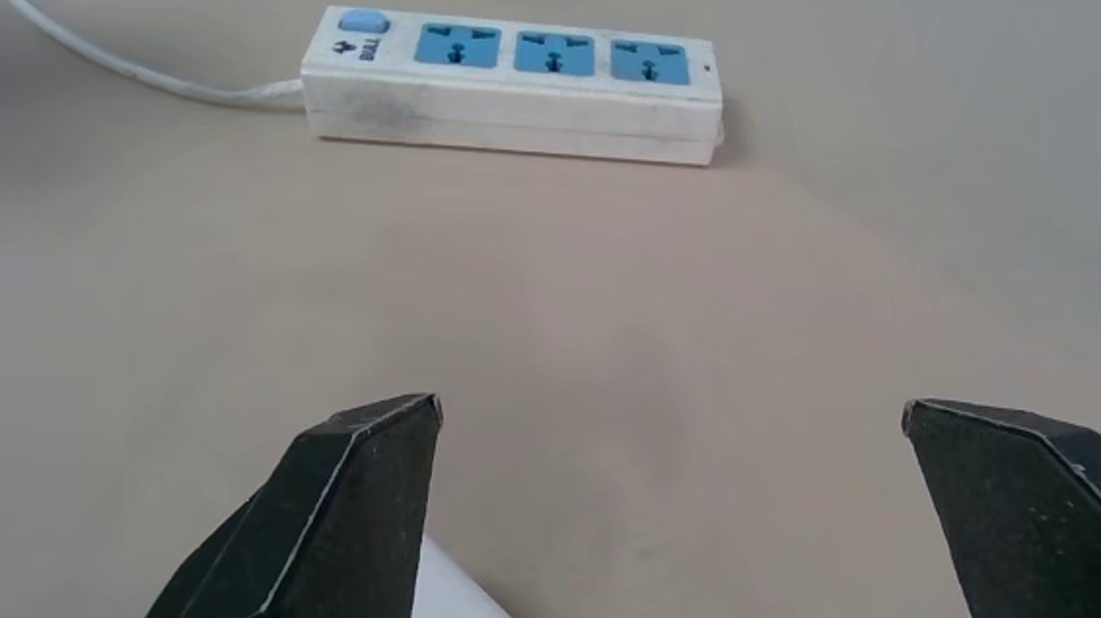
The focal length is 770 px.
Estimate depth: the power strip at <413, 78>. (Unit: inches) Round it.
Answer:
The power strip at <413, 78> sits about 12 inches away.
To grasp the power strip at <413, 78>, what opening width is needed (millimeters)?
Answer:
It's about 57 millimeters across.
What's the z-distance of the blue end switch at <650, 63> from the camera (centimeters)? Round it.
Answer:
Maybe 33 centimeters.
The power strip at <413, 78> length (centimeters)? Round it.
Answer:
Best guess, 17 centimeters.
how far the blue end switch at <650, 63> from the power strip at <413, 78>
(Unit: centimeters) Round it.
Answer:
Just about 10 centimeters.
